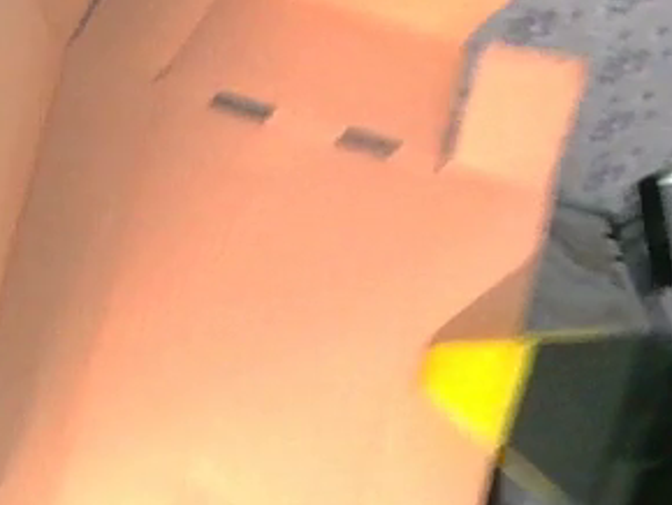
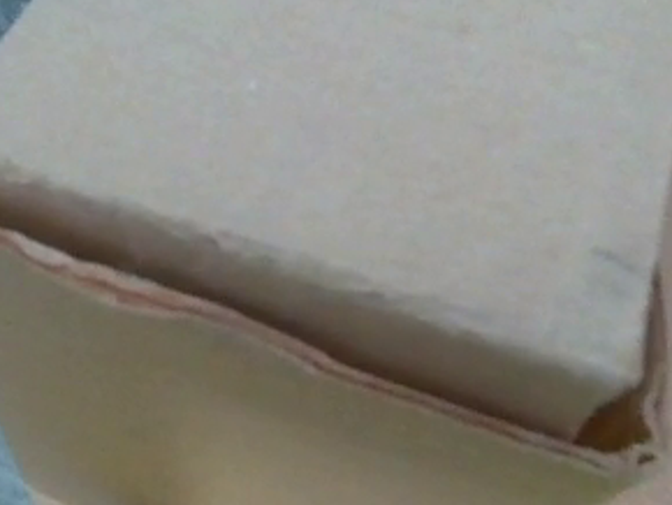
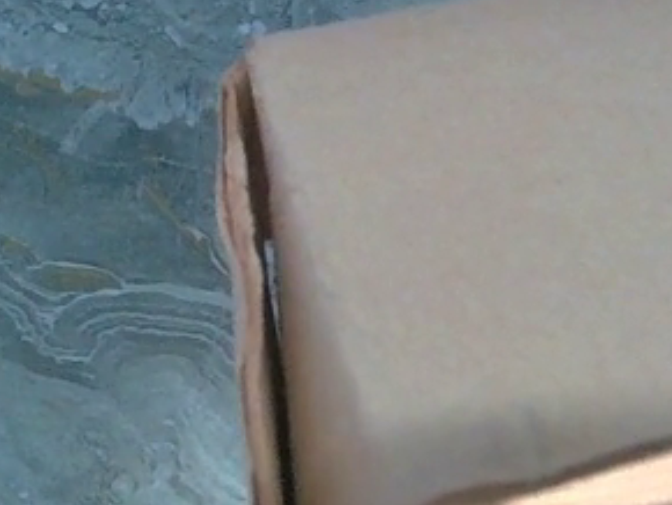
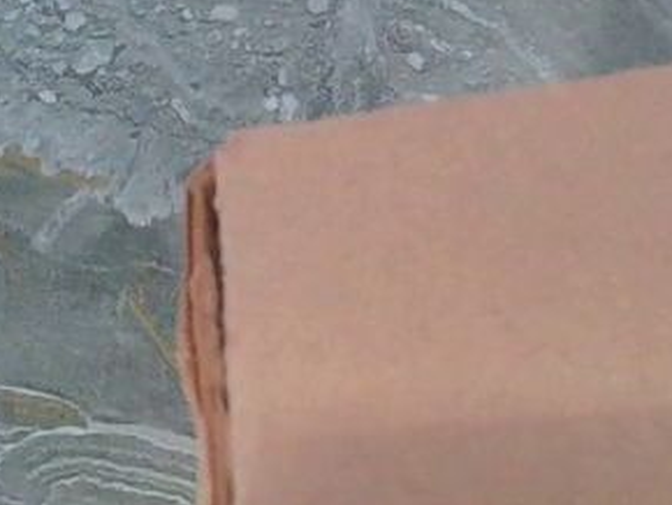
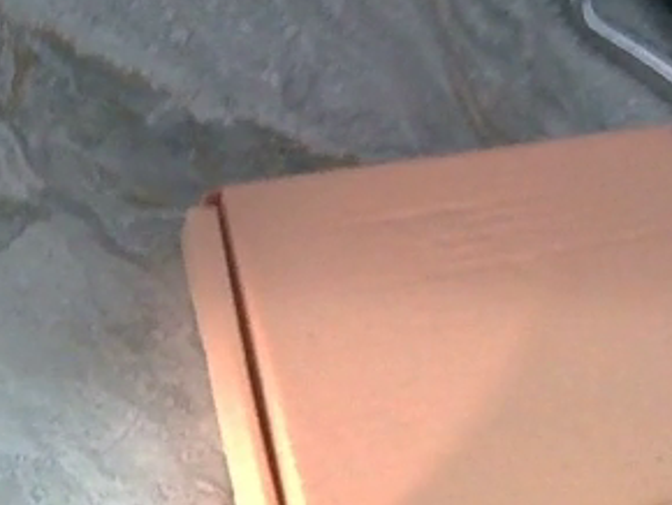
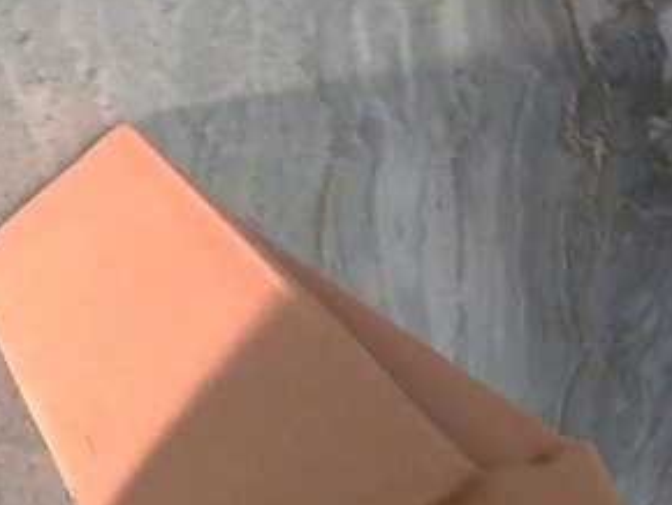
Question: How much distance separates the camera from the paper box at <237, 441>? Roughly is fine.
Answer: 112 mm

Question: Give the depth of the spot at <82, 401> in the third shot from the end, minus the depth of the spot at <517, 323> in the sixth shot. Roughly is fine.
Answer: -134 mm

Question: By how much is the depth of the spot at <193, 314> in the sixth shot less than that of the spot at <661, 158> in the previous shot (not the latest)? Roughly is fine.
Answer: 144 mm

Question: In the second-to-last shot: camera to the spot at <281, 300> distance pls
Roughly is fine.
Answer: 223 mm

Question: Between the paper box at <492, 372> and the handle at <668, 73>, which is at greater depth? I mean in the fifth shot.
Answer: the handle

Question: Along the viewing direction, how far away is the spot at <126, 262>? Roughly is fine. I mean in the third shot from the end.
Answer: 138 mm

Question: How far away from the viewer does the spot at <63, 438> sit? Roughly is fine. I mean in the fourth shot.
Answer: 133 mm

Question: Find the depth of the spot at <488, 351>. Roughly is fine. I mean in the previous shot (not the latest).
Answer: 231 mm

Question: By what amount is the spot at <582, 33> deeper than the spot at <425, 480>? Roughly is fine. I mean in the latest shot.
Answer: 124 mm

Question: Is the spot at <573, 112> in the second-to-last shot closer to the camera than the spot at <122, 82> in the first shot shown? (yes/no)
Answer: no

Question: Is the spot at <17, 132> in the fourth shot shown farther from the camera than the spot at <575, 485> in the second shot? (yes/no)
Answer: yes

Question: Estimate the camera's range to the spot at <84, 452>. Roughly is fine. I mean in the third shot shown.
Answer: 166 mm

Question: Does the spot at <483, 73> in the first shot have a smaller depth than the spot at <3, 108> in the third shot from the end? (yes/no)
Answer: no

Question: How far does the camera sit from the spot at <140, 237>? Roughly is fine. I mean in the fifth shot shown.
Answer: 259 mm

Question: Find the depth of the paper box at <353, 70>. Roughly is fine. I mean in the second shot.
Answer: 52 mm

